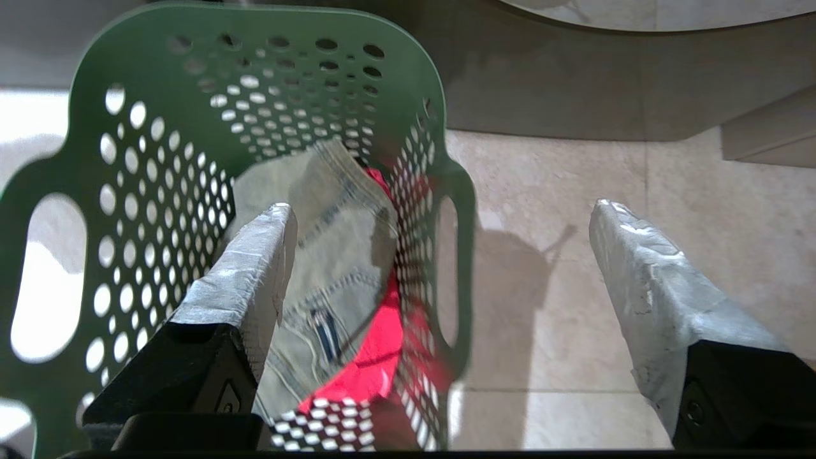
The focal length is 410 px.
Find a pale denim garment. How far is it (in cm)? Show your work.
Position in the image: (338, 201)
Opposite edges: (301, 154), (334, 375)
Apparent size = √((334 - 301)² + (375 - 154)²) = 223 px
Actual size ≈ 26.7 cm
Distance from the camera = focal length · actual size / apparent size = 410 · 26.7 / 223 = 49.1 cm
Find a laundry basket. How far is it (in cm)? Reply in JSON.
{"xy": [217, 85], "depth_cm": 40.3}
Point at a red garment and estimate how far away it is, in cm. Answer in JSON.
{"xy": [364, 381], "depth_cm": 48.7}
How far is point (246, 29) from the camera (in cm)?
34.0
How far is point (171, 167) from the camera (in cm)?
41.3
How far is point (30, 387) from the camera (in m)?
0.26
